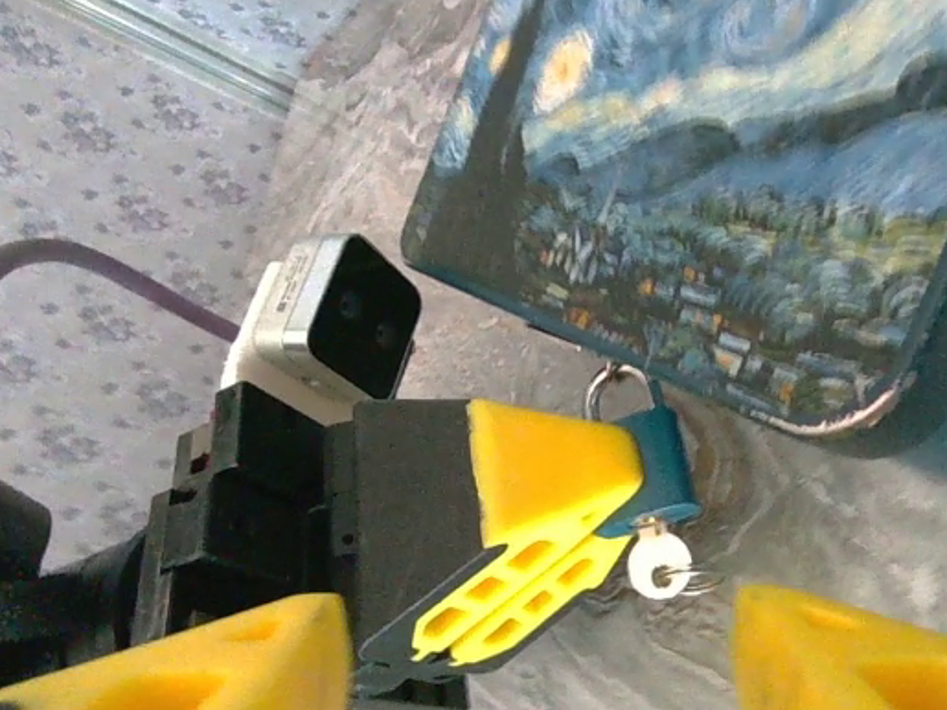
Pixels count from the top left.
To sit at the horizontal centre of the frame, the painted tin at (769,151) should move left.
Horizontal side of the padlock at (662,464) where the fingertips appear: left
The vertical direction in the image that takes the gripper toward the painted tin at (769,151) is up.
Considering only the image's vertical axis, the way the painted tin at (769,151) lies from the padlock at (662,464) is up.
